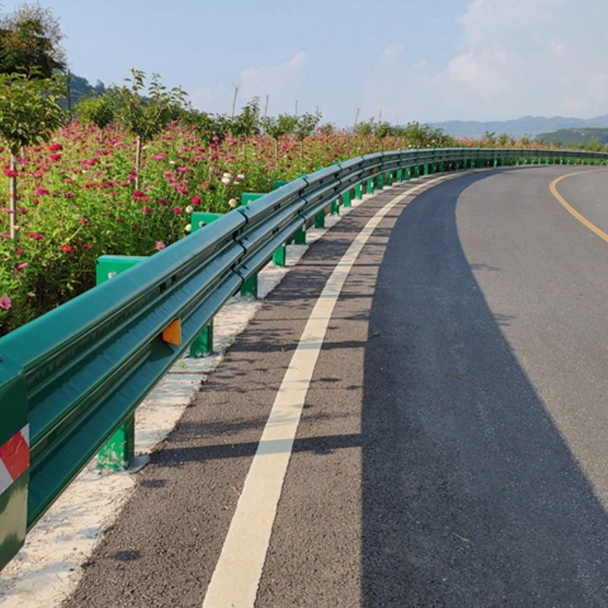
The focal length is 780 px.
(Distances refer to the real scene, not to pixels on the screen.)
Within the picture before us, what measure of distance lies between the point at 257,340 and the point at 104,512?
2.35 meters

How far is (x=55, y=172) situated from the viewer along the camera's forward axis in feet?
22.6

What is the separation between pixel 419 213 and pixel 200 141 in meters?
4.01

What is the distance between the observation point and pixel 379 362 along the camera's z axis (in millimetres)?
4762

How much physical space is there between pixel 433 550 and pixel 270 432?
1109mm

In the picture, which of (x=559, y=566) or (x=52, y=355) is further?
(x=559, y=566)

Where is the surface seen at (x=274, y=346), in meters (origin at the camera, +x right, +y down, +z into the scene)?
(-0.19, 0.27, 4.93)

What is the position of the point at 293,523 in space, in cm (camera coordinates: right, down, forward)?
(-4, 79, 279)

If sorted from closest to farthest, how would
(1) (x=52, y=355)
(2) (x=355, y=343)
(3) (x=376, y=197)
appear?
(1) (x=52, y=355), (2) (x=355, y=343), (3) (x=376, y=197)

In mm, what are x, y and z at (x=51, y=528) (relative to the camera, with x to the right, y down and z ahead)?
(-866, 769, 2664)

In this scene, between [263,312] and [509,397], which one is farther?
[263,312]

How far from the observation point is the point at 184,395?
398 centimetres

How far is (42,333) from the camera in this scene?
194 cm

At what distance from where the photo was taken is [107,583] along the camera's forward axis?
2381mm

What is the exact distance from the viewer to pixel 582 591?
251 cm

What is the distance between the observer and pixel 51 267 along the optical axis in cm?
576

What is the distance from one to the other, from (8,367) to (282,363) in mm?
3017

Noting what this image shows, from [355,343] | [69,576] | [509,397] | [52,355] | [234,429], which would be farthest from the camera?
[355,343]

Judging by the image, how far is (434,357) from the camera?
4923 millimetres

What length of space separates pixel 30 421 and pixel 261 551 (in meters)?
1.02

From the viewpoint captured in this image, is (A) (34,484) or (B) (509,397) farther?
(B) (509,397)

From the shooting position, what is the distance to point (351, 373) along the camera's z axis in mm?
4508

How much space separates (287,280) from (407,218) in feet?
19.5
